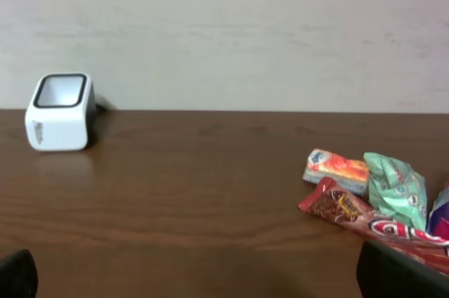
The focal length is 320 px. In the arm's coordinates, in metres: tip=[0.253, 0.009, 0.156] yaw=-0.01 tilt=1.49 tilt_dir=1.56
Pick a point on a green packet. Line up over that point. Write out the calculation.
Green packet: at (397, 194)
Going straight down, the gripper lands: below the picture
Offset right in the picture ≈ 0.216 m
Offset up in the picture ≈ 0.210 m
Picture right, in the arm's axes = (cos(yaw), sin(yaw)) = (cos(-0.01), sin(-0.01)) = (1.000, -0.010)
Picture up, in the arm's axes = (-sin(yaw), cos(yaw)) = (0.010, 1.000)
Move = offset right * picture right + offset up * picture up = 0.216 * (1.000, -0.010) + 0.210 * (0.010, 1.000) = (0.218, 0.208) m
New position = tip + move = (0.253, 0.009) + (0.218, 0.208) = (0.471, 0.217) m
Distance to move = sqrt(0.218^2 + 0.208^2) = 0.301 m
Lined up already (within 0.02 m)? 0.301 >= 0.02, so no
